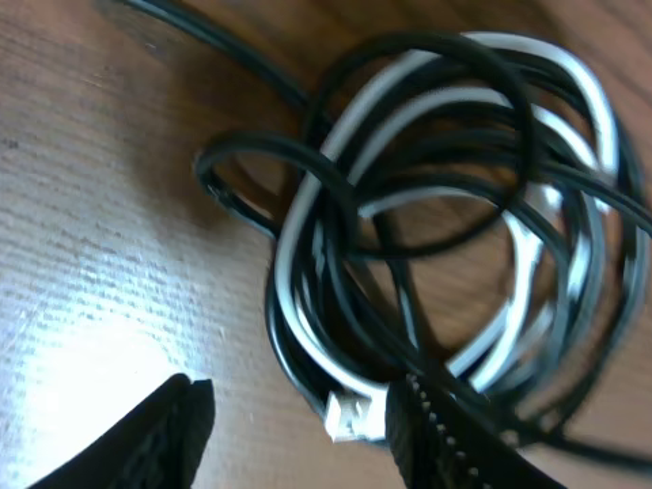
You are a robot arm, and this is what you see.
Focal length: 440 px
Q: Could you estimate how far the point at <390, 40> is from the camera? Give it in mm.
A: 115 mm
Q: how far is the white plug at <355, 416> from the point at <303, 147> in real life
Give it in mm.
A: 77 mm
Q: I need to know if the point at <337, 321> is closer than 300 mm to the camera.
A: Yes
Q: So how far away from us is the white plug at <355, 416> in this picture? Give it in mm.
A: 127 mm
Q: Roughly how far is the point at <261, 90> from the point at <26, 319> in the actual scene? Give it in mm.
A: 91 mm
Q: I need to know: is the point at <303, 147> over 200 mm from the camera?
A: No
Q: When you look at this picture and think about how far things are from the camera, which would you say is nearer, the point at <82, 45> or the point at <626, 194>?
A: The point at <82, 45>
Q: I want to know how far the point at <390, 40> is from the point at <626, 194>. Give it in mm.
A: 91 mm
